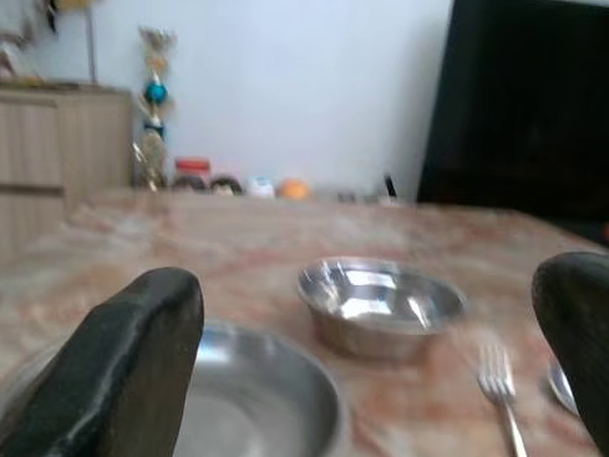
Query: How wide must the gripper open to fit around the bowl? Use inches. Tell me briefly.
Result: Somewhere near 4.7 inches.
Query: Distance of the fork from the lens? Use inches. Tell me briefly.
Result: Depth: 12.6 inches.
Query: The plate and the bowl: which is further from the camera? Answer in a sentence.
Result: My answer is the bowl.
